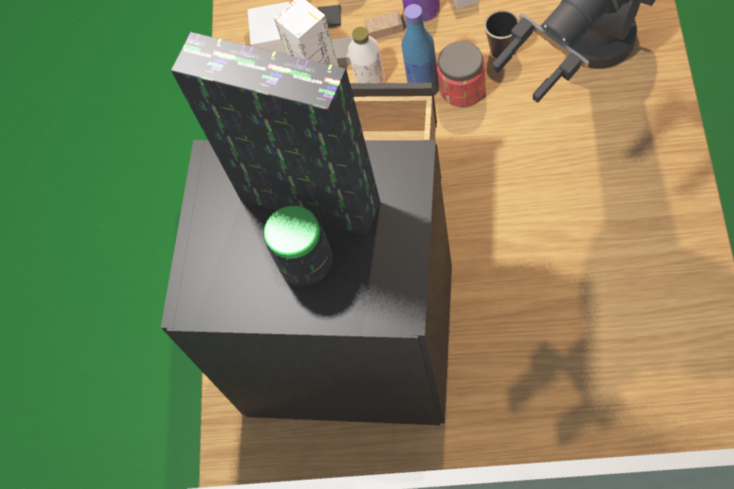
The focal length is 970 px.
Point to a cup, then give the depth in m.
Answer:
(499, 30), 1.881 m

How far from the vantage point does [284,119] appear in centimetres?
106.4

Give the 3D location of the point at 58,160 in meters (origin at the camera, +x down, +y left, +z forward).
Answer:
(-0.233, 0.850, 2.681)

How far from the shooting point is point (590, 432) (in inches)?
61.64

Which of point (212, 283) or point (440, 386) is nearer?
point (212, 283)

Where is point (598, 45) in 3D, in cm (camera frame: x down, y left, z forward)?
(-37.5, -43.5, 183.1)

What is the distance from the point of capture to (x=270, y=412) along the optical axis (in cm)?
160.8

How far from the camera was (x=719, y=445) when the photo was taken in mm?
1531

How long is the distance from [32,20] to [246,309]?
6.557 ft

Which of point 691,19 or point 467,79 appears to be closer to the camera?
point 467,79

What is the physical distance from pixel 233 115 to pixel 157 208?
1.53 metres

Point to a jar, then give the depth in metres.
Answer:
(461, 73), 1.771 metres

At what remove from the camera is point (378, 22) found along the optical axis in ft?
6.34

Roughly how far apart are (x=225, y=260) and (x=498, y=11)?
0.84m

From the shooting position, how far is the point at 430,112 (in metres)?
1.56

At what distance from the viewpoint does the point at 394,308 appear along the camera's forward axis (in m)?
1.24

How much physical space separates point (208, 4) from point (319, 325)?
1840mm

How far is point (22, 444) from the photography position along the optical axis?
7.692 feet

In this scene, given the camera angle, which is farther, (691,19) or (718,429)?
(691,19)
